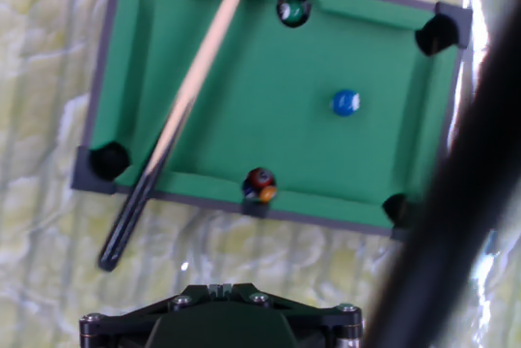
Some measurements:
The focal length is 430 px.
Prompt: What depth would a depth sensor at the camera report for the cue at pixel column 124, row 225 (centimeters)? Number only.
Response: 38.8

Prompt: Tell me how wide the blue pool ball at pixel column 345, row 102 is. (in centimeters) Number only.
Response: 2.5

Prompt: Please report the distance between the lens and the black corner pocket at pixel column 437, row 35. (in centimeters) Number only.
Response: 44.5

